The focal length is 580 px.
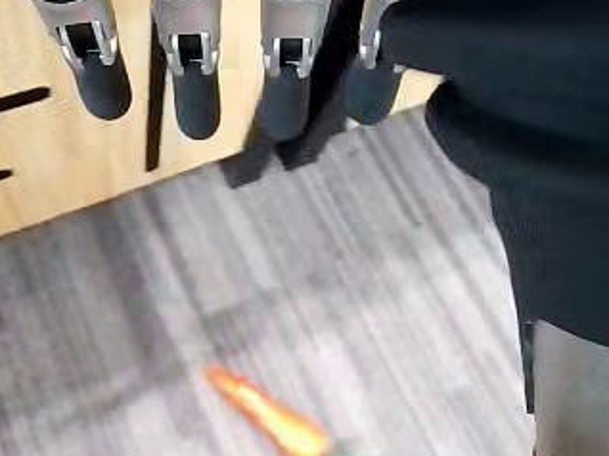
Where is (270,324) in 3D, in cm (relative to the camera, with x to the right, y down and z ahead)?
(-4.0, 11.3, 66.8)

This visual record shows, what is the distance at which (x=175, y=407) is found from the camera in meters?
0.605

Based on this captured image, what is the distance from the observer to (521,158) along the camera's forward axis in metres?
0.070

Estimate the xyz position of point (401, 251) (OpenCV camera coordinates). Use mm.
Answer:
(121, 31, 747)

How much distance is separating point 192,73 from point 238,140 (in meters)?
0.474

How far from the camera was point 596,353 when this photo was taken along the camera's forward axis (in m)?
0.081

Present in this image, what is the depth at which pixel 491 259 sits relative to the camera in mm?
771

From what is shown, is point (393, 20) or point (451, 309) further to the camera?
point (451, 309)

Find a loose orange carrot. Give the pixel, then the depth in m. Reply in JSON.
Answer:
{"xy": [269, 414], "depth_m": 0.627}

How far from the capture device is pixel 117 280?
64.6cm

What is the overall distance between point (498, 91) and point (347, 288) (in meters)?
0.648

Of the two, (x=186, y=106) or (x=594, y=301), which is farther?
(x=186, y=106)

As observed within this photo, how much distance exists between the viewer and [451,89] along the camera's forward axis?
0.078 meters

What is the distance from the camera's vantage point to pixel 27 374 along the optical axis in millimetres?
582

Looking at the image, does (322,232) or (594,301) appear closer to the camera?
(594,301)

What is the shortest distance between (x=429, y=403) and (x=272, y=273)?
0.782 ft

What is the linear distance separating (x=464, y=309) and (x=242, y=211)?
302mm

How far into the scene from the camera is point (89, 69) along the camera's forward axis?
5.75 inches
